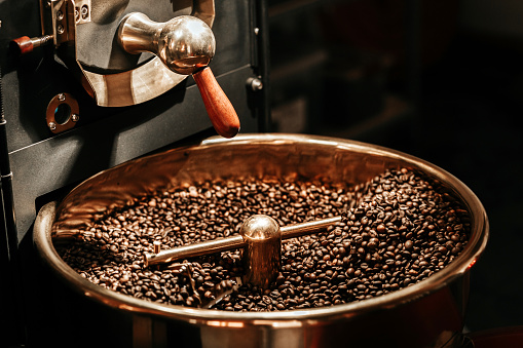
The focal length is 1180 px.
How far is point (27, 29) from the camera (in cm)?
135.9
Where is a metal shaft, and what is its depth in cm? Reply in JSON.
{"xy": [232, 241], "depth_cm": 143.1}
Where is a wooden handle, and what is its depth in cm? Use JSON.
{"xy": [217, 104], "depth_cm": 142.4}
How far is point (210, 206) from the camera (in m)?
1.590
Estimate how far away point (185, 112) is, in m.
1.594
